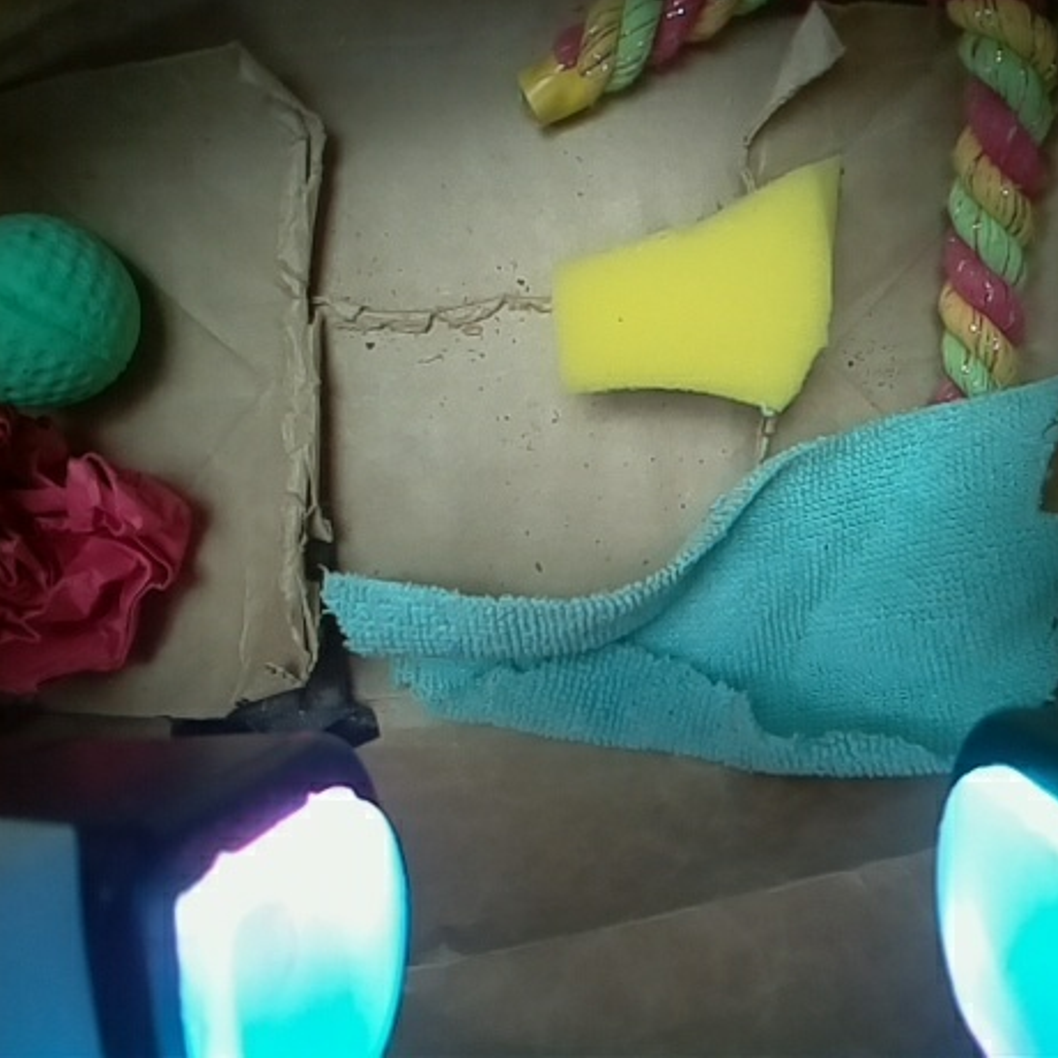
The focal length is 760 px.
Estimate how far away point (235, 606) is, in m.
0.18
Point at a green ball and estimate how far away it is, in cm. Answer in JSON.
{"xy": [35, 309], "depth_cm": 14.0}
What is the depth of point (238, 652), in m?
0.18
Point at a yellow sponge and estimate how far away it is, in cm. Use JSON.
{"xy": [714, 300], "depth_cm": 14.8}
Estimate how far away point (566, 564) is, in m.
0.18
